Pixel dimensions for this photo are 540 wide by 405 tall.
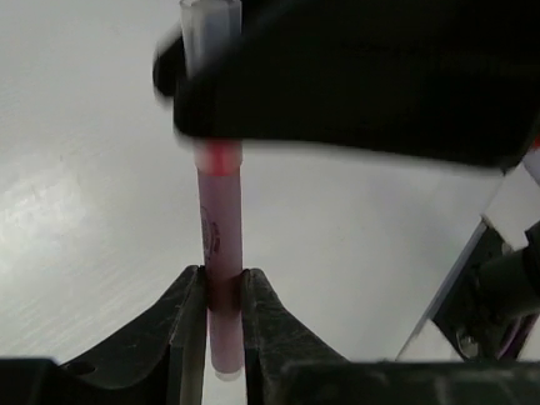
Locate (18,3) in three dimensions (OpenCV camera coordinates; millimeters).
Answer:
(-179, -142, 341)

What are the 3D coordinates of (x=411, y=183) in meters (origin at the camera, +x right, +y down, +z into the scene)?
(0.154, -0.021, 0.543)

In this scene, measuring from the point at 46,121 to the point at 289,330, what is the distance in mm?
277

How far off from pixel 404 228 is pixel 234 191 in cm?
39.9

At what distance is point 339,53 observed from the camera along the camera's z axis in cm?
10.3

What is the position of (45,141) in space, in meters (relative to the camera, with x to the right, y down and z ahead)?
(-0.143, -0.039, 0.306)

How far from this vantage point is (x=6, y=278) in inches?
10.03

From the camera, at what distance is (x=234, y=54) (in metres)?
0.10

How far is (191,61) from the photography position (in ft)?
0.35

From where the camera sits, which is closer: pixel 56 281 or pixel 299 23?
pixel 299 23

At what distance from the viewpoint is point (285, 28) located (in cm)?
9.7

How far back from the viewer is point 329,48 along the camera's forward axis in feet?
0.33

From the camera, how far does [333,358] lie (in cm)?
7.8

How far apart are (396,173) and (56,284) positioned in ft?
1.24

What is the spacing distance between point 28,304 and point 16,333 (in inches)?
0.65

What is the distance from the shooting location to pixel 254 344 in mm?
85

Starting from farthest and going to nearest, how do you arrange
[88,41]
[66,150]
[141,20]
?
1. [141,20]
2. [88,41]
3. [66,150]

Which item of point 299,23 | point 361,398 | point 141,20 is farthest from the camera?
point 141,20

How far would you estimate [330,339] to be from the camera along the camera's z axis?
0.37 m

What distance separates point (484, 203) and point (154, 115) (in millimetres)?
442

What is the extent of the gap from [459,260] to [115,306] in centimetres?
38.4

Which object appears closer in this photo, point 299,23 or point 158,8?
point 299,23

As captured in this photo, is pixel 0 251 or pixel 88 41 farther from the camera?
pixel 88 41
